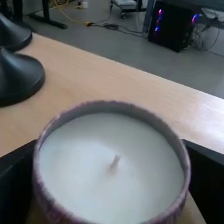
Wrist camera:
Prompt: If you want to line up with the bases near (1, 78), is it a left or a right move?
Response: Left.

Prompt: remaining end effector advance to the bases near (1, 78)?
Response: Approximately 5.2 cm.

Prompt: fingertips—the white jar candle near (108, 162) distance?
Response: Approximately 2.8 cm.

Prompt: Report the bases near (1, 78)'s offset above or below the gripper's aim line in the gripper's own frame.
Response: Up: 2.7 cm.

